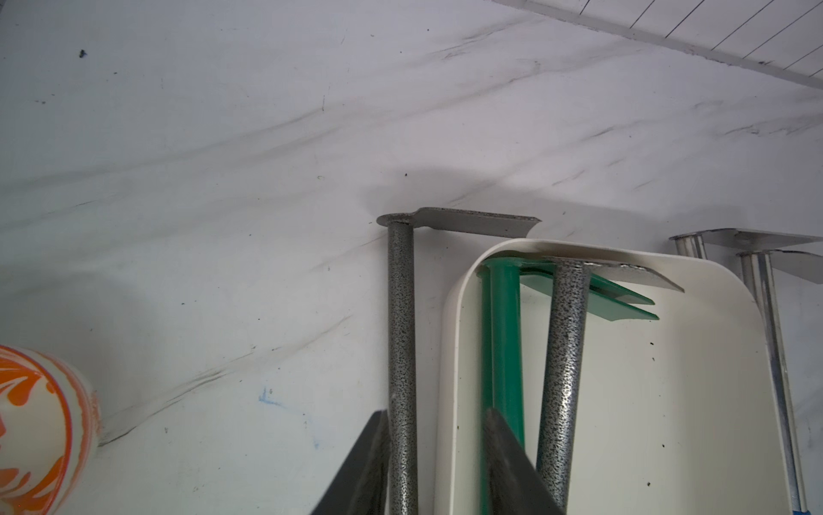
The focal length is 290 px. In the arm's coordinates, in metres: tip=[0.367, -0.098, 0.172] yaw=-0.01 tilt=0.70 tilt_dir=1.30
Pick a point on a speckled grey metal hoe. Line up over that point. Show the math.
Speckled grey metal hoe: at (401, 340)
Going straight down, the gripper lands at: (386, 363)
Error right in the image ≈ 0.011 m
Error up in the image ≈ 0.017 m
Image right, in the arm's axes = (cos(yaw), sin(yaw)) = (cos(-0.01), sin(-0.01)) = (1.000, -0.010)
Image up, in the arm's axes = (-sin(yaw), cos(yaw)) = (0.010, 1.000)
Move = error right * image right + error up * image up = 0.011 * (1.000, -0.010) + 0.017 * (0.010, 1.000) = (0.011, 0.017) m
Goal = tip + move = (0.367, -0.098) + (0.011, 0.017) = (0.378, -0.081) m
Length of the move = sqrt(0.011^2 + 0.017^2) = 0.02025 m
Lined up to begin with (within 0.02 m)? 0.02025 >= 0.02, so no
